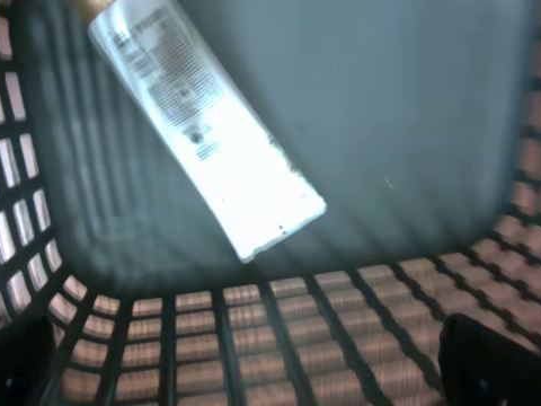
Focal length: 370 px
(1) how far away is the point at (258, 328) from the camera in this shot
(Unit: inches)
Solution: Depth: 9.6 inches.
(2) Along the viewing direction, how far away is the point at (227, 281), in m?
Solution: The depth is 0.285 meters.
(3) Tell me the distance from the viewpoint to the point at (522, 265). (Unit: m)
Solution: The camera is 0.290 meters from the point at (522, 265).
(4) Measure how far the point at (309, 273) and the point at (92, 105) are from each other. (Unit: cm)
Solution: approx 20.3 centimeters
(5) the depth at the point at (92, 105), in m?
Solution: Roughly 0.233 meters.
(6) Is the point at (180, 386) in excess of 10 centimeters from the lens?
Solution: yep
